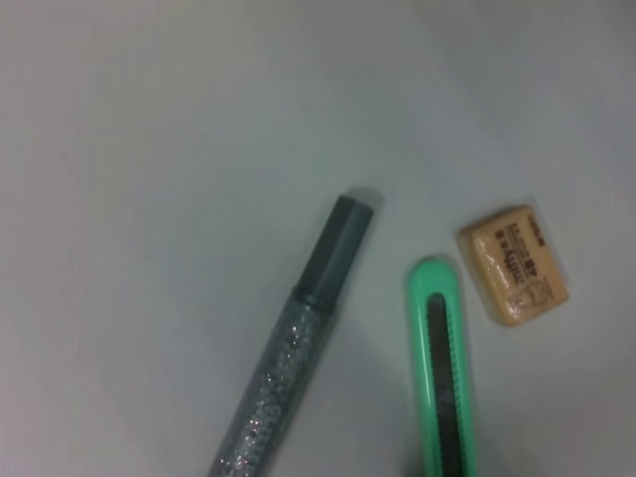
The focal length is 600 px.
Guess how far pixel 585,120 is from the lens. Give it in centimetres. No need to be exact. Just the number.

20

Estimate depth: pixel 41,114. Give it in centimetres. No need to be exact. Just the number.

16

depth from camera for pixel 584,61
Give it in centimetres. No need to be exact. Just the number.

20

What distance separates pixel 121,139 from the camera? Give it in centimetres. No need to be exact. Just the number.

17

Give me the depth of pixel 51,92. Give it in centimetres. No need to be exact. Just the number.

17

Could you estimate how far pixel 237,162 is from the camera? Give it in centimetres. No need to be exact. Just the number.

17

